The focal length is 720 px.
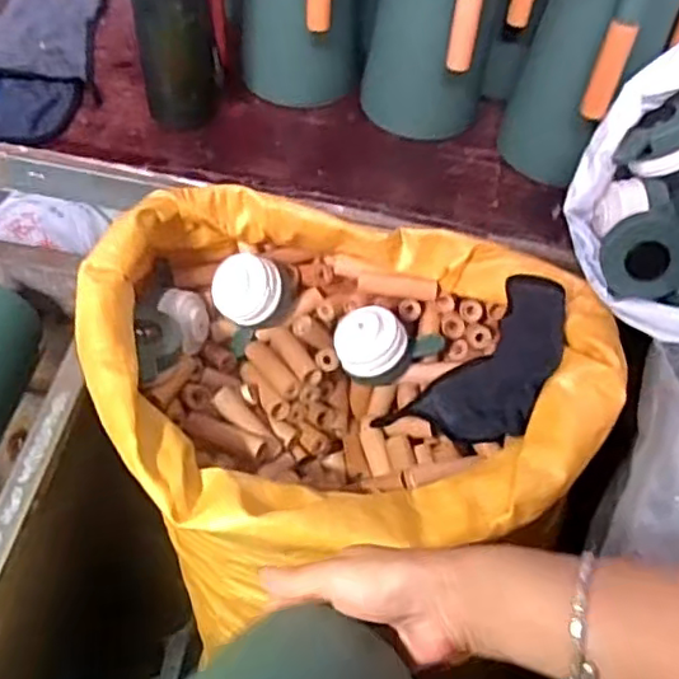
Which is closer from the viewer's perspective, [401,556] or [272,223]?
[401,556]

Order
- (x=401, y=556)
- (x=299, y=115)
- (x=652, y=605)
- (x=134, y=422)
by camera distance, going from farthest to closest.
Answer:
(x=299, y=115)
(x=134, y=422)
(x=401, y=556)
(x=652, y=605)

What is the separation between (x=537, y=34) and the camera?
74.3cm

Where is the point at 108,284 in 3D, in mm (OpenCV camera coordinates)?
(-202, -48, 630)

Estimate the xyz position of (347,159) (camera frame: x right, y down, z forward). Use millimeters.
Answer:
(9, -192, 783)

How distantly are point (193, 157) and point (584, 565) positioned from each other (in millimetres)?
569

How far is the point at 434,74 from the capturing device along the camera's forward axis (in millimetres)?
761

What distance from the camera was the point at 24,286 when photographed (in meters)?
0.88

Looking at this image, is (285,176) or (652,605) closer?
(652,605)

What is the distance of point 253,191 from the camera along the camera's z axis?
711mm

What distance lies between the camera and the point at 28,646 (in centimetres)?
87.8

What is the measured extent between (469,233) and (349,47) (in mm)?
262

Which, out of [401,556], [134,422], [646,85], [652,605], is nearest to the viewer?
[652,605]

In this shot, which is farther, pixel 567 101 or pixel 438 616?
pixel 567 101

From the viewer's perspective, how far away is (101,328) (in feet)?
1.99

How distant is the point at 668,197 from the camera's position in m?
0.67

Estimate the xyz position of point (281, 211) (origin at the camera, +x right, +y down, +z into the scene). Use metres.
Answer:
(-0.057, -0.125, 0.713)

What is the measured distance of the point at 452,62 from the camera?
696 mm

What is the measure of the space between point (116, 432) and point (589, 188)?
0.47 metres

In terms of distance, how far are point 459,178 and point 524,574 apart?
1.606 ft

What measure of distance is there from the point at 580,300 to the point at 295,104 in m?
0.39

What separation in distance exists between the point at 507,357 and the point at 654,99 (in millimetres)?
259

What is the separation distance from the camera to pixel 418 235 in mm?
719
